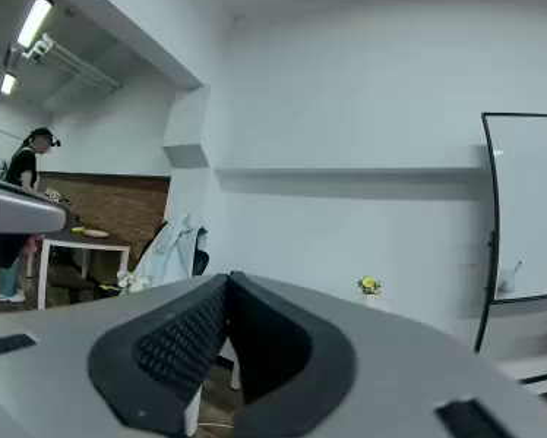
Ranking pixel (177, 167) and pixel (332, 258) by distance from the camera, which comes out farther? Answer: Pixel (177, 167) lies farther out.
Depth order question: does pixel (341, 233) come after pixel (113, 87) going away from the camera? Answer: no
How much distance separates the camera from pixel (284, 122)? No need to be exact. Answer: Around 1.4 m.
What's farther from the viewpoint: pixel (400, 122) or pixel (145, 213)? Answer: That would be pixel (145, 213).
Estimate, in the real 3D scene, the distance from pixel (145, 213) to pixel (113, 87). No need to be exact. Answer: Roughly 2.2 m in a straight line.
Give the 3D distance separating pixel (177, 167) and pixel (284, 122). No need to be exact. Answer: About 0.9 m.
